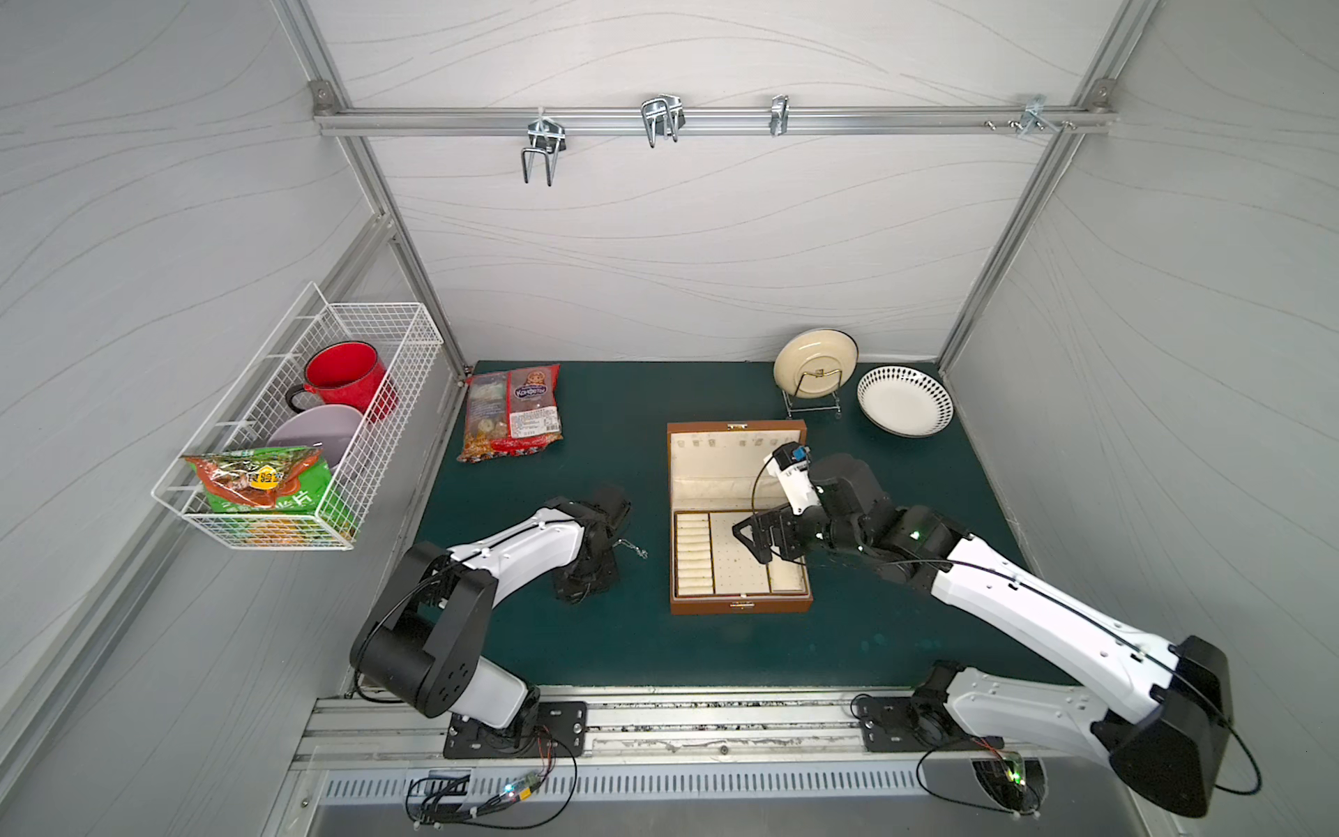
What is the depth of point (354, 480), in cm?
60.3
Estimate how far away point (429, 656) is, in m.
0.44
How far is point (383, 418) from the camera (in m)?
0.66
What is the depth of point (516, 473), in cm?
105.0
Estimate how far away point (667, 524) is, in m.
0.88
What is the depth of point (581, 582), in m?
0.77
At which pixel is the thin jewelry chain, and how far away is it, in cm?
(644, 554), 93.0 cm
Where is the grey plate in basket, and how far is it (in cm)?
(337, 423), 63.9 cm
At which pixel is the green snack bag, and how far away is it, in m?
(288, 480), 0.542 m
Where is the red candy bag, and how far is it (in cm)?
(511, 411), 108.1 cm
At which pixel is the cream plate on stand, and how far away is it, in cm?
(813, 363), 103.0 cm
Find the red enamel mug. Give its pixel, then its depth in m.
(349, 372), 0.666 m
